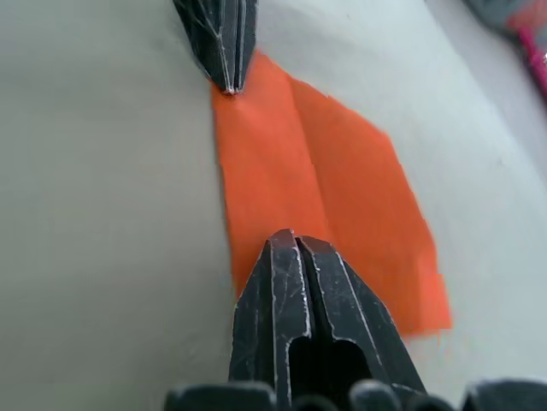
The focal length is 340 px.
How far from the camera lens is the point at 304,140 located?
13.3 cm

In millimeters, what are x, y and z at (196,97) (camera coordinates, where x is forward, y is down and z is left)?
(124, -39, 29)

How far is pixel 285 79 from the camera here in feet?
0.483

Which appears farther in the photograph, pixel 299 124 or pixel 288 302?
pixel 299 124

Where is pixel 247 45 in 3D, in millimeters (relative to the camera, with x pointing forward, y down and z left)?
(137, -65, 11)

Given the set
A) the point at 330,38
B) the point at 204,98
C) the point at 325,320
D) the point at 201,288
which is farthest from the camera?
the point at 330,38

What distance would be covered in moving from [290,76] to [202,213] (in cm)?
8.4

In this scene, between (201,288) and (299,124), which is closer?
(201,288)

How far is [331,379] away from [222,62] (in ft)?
0.375

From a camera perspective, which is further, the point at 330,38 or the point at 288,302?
the point at 330,38

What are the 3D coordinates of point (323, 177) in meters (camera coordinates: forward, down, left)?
(0.130, -0.010, -0.019)

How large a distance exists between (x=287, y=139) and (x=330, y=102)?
1.50 inches

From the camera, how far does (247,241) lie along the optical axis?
10.0 cm

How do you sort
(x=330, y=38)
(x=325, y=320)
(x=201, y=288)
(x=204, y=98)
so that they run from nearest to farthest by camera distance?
(x=325, y=320) < (x=201, y=288) < (x=204, y=98) < (x=330, y=38)

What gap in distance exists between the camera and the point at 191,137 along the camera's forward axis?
11.3 cm

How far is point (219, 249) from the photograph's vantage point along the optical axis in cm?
9.7

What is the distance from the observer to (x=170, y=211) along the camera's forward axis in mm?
96

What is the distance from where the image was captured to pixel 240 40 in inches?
5.28

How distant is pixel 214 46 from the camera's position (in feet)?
0.420

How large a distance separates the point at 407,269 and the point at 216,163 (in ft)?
0.257

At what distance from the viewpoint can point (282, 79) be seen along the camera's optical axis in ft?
0.478
